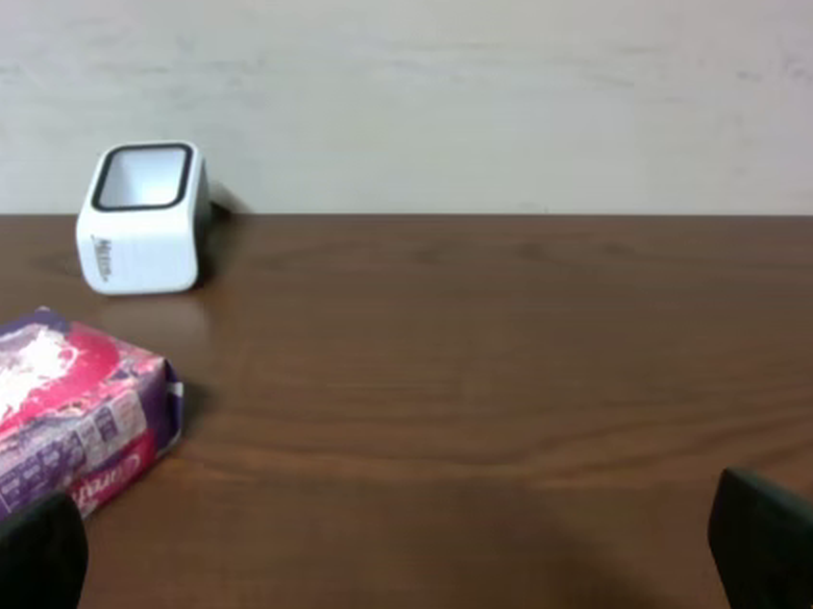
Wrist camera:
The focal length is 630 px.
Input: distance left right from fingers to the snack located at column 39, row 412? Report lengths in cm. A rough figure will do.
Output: I'd say 16cm to the left.
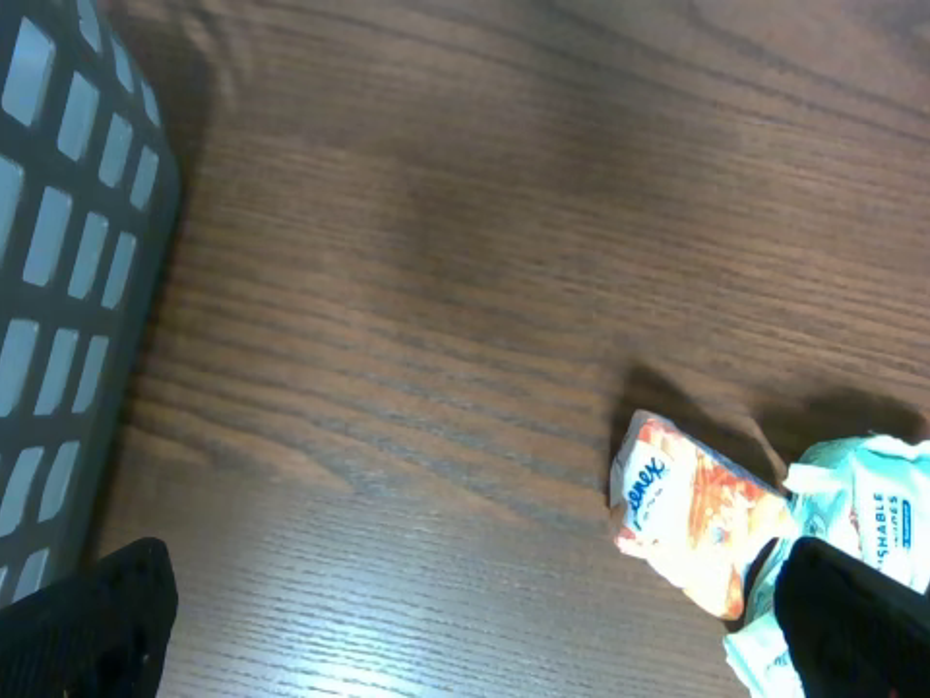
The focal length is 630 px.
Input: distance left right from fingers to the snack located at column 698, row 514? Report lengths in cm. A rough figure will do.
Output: I'd say 8cm to the right.
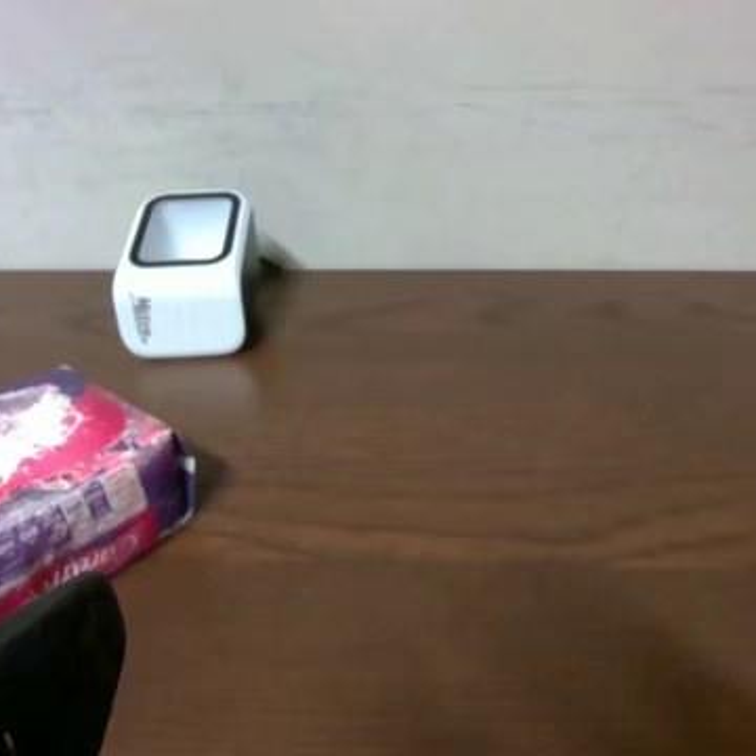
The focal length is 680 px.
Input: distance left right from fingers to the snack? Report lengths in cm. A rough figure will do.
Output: I'd say 18cm to the left.
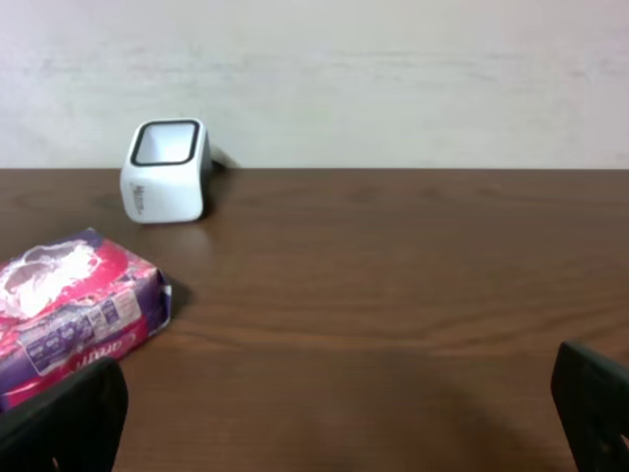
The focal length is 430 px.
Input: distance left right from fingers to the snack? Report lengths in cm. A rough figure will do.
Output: I'd say 17cm to the left.
